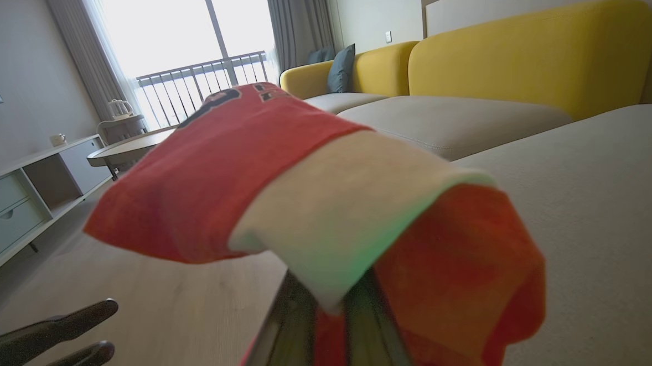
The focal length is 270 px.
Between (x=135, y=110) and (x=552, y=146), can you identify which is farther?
(x=135, y=110)

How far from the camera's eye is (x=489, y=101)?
1042 millimetres

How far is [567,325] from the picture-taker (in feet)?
0.786

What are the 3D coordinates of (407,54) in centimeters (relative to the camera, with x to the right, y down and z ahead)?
(53.5, -84.8, 176.0)

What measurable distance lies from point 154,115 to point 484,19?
3325mm

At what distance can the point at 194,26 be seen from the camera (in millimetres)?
3070

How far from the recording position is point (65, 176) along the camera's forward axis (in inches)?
67.84

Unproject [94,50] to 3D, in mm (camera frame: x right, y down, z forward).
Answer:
(-2238, -1281, 2535)

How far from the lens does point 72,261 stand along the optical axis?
1.368m

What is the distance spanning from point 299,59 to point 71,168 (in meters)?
2.572

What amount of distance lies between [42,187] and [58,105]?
1003 mm

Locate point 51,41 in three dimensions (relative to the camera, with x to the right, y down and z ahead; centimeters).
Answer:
(-248.5, -128.5, 232.8)

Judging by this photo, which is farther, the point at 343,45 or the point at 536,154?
the point at 343,45

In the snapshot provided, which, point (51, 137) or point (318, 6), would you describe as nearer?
point (51, 137)

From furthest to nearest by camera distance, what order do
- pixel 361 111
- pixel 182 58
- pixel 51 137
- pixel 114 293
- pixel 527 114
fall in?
pixel 182 58 > pixel 51 137 > pixel 361 111 > pixel 114 293 > pixel 527 114

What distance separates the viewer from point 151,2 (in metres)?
2.844

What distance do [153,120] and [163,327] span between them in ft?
9.718

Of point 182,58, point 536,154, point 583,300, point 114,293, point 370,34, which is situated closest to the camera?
point 583,300

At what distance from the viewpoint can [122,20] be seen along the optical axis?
279.2cm

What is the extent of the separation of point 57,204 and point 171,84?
192.9 cm

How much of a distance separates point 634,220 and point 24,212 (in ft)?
7.270

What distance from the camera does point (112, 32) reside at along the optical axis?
2.709 meters

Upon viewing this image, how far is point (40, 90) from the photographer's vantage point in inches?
82.15
